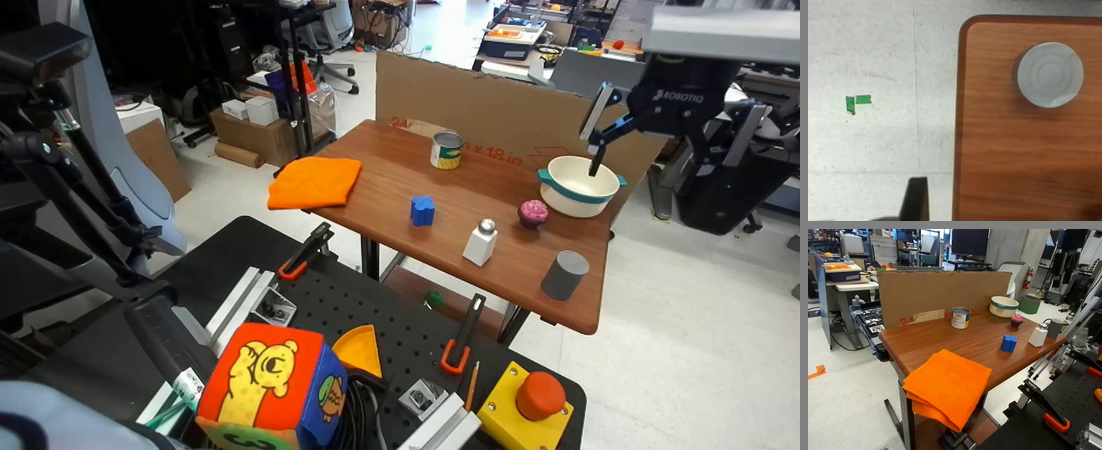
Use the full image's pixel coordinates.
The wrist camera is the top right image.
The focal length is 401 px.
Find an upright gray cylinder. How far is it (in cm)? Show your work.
Location: (1050, 76)
Edges: (1026, 98), (1074, 51)
Size in pixels = √((1074 − 1026)² + (98 − 51)²) = 67 px
Real size ≈ 4.4 cm
Depth = focal length × real size ÷ size in pixels = 401 × 4.4 ÷ 67 = 26.3 cm
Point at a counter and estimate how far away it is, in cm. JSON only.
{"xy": [1021, 164], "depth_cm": 34.1}
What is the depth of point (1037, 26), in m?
0.323
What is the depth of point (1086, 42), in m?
0.322
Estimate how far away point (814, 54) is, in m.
1.072
